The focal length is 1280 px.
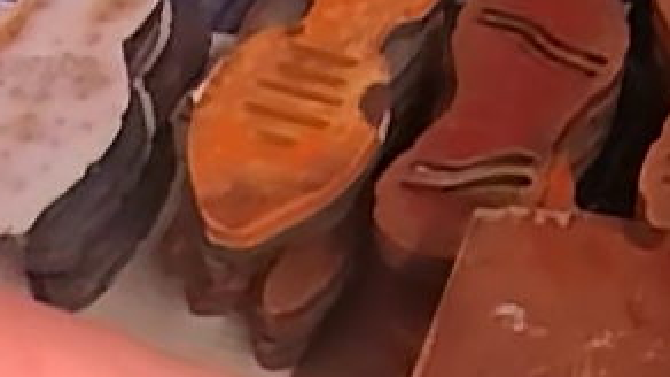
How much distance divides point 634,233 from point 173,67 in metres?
0.458

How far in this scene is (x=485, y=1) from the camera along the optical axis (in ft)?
2.517

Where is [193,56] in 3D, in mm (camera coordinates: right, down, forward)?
(-100, -94, 910)

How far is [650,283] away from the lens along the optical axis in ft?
1.658

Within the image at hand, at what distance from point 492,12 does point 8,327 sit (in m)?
0.456

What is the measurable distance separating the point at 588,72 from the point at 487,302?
0.246m

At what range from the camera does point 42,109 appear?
740 millimetres

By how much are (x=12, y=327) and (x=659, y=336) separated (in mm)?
249

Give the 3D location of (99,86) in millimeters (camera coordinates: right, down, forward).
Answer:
(-137, -60, 755)

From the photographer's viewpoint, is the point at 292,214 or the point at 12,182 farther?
the point at 12,182

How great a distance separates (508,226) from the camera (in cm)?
53.5

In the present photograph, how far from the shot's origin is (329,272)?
72.6 centimetres

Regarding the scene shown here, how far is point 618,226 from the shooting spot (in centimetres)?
53.3

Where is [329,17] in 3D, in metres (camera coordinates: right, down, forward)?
(-0.003, -0.101, 0.754)

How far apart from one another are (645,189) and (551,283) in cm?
13.1

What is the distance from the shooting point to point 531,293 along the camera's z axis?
1.673 ft

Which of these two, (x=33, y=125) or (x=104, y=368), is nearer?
(x=104, y=368)

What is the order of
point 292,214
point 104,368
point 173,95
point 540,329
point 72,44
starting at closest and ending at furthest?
point 104,368, point 540,329, point 292,214, point 72,44, point 173,95

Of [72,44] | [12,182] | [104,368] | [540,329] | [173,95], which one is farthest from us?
[173,95]

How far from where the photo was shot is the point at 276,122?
2.242ft

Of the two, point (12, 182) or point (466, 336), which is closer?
point (466, 336)

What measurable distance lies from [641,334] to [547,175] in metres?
0.186

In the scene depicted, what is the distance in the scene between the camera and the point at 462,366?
49.2 centimetres
